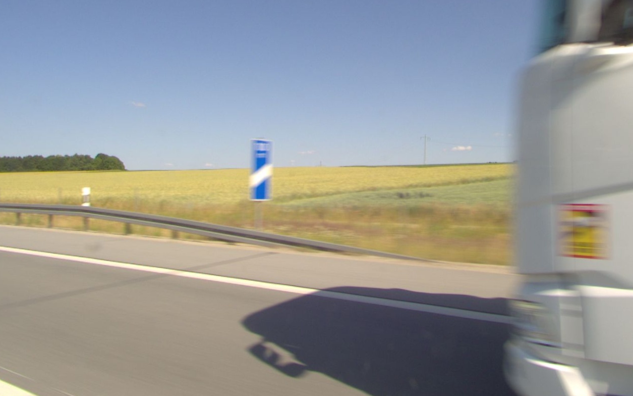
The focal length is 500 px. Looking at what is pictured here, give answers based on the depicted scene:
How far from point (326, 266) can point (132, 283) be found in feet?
10.1

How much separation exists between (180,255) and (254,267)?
2.19 metres

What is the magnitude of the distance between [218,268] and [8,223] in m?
13.7

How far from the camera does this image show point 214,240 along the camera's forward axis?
44.6ft

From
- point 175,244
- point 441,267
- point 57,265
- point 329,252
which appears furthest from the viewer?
point 175,244

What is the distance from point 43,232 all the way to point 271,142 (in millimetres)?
7401

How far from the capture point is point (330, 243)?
1232 cm

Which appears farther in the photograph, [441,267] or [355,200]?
[355,200]

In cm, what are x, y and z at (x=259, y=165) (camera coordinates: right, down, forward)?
(-143, -80, 1257)

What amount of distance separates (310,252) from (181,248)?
2.93 metres

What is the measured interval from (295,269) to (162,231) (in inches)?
332

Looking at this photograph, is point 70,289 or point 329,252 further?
point 329,252

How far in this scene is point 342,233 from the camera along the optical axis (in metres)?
12.4

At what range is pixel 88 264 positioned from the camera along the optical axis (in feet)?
30.0

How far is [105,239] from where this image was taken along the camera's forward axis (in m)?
12.9

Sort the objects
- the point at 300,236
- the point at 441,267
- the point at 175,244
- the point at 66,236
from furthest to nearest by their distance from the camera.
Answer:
the point at 66,236
the point at 300,236
the point at 175,244
the point at 441,267

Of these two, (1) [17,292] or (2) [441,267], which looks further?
(2) [441,267]

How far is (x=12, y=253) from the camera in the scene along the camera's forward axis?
417 inches

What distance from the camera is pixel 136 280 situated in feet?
24.9

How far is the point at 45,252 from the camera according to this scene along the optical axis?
10.7 m

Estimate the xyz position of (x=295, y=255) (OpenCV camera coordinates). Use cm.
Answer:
(-41, 110, 1006)

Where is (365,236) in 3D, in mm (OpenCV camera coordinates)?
(1442, 1043, 14285)

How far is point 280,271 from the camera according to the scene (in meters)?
8.23
